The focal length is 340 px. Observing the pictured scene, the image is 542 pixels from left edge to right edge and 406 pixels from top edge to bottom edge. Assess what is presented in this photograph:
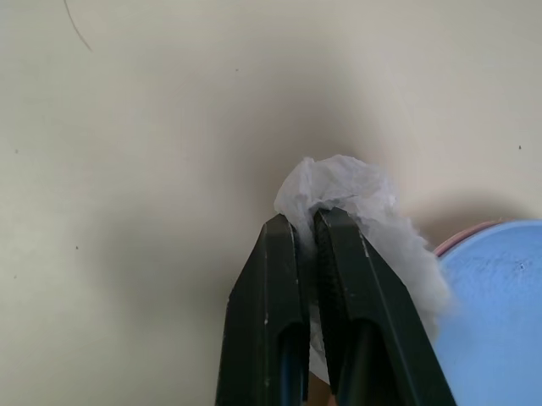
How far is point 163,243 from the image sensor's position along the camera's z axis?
0.378ft

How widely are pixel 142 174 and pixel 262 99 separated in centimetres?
5.8

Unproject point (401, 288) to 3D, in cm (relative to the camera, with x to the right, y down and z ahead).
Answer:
(2.7, 1.7, 6.7)

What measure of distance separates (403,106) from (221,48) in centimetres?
9.7

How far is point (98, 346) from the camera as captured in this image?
0.104 meters

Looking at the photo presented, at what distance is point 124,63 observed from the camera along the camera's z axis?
0.391ft

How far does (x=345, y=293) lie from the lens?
2.42 inches

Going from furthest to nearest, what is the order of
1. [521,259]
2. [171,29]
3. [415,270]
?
[521,259] → [171,29] → [415,270]

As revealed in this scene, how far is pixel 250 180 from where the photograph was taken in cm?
13.1

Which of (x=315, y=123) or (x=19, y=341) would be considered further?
(x=315, y=123)

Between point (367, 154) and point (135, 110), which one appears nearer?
point (135, 110)

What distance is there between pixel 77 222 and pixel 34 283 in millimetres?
22

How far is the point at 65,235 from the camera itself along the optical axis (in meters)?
0.105

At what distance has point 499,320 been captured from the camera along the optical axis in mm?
169

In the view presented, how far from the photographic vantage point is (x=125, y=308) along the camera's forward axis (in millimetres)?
108

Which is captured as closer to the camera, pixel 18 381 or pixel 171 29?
pixel 18 381

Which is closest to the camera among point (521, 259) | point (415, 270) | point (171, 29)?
point (415, 270)

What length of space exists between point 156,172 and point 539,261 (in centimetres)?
19.1

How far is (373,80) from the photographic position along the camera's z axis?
0.543ft

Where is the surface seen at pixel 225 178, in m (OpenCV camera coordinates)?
(-0.015, -0.009, 0.127)

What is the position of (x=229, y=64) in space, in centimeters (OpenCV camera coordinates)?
(-1.5, -5.6, 13.5)

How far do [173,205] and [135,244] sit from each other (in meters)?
0.018
